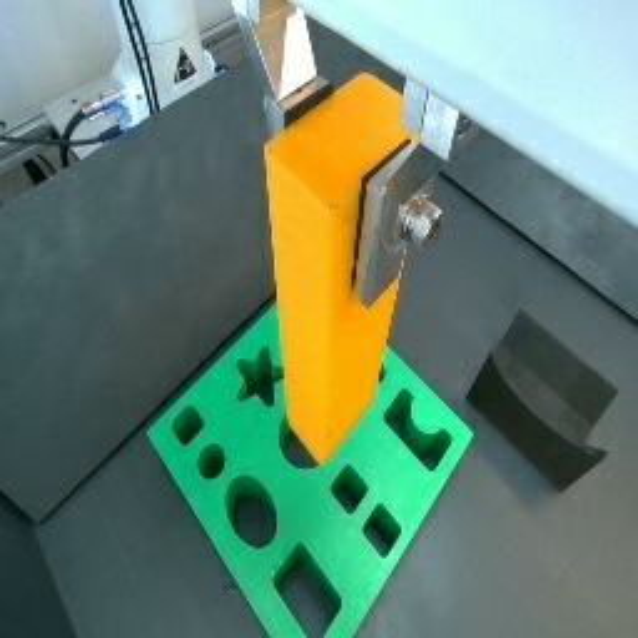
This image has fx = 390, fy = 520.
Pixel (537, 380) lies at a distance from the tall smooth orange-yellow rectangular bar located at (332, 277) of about 43 centimetres.
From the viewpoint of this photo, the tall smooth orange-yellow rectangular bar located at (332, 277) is 13 centimetres away.
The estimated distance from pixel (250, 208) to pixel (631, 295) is 50 centimetres.
